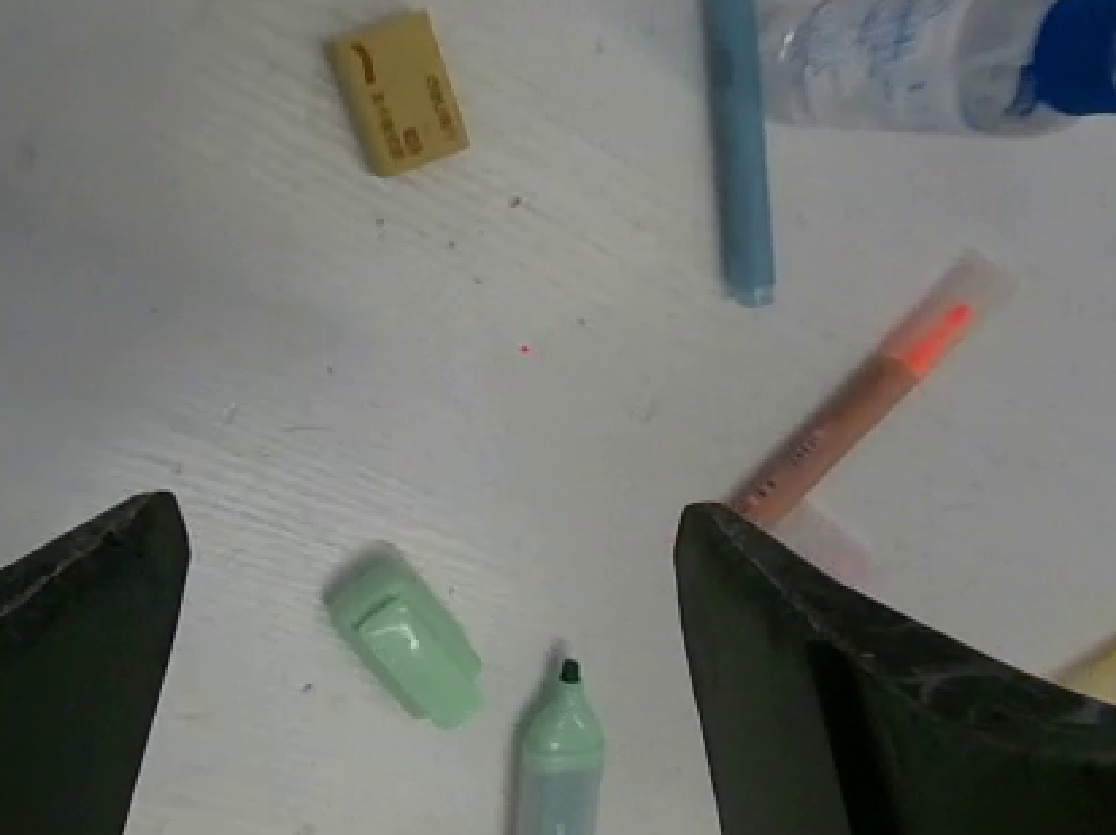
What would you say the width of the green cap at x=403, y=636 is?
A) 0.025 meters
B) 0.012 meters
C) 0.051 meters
A) 0.025 meters

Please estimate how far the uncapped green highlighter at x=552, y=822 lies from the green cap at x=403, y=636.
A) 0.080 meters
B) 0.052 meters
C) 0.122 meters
A) 0.080 meters

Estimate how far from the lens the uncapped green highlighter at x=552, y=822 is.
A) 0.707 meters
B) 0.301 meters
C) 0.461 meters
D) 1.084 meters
B) 0.301 meters

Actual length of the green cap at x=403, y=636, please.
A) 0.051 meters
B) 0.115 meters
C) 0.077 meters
A) 0.051 meters

